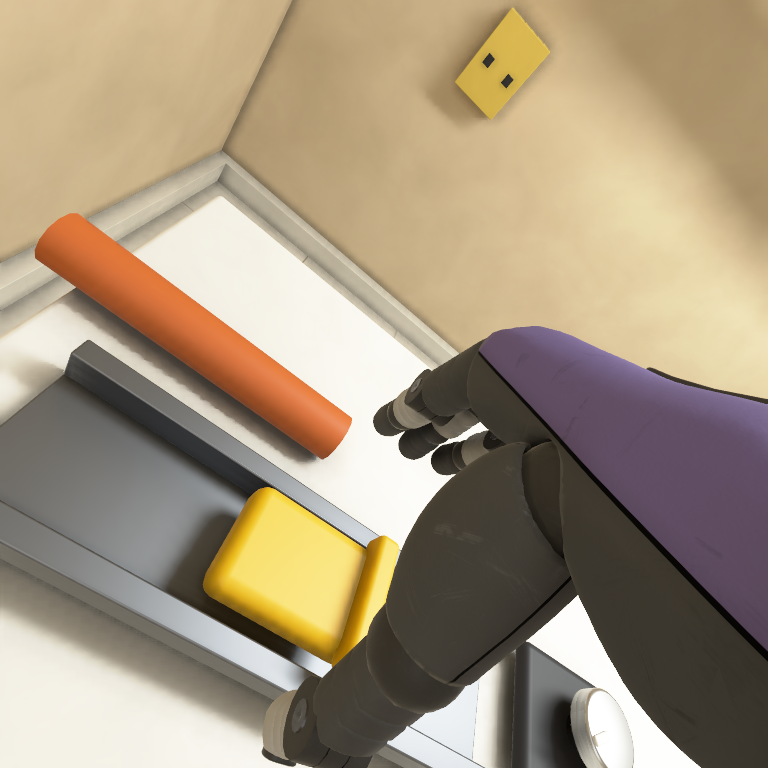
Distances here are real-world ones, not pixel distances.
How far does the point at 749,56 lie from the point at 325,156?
4.292 ft

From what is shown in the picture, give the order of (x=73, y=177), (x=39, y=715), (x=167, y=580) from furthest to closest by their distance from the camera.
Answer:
(x=73, y=177), (x=167, y=580), (x=39, y=715)

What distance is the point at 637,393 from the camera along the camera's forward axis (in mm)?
74

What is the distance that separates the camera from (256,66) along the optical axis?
5.152ft

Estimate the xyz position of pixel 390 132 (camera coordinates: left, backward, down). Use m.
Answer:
(-0.023, -1.632, -0.881)

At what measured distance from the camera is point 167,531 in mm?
363

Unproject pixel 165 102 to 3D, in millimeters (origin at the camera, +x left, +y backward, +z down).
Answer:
(574, -1224, -739)

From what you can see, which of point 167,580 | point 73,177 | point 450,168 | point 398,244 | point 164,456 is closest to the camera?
point 167,580

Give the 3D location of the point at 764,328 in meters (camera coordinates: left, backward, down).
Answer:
(-1.419, -1.738, -0.207)

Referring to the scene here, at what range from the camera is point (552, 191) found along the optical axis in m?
1.623

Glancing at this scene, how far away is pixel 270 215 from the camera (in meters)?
1.890

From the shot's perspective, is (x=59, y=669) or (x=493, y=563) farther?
(x=59, y=669)

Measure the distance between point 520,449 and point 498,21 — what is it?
67.14 inches

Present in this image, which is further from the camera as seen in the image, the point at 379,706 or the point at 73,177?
the point at 73,177

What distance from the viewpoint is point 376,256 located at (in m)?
1.946

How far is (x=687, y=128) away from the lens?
141.9 cm

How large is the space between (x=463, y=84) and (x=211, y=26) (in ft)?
2.393

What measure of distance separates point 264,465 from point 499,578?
0.356m

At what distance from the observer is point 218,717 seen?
0.338 m

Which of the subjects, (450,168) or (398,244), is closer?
(450,168)

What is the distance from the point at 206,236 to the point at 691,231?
1661mm

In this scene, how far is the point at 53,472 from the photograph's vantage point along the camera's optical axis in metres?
0.337

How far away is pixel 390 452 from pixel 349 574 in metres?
0.221
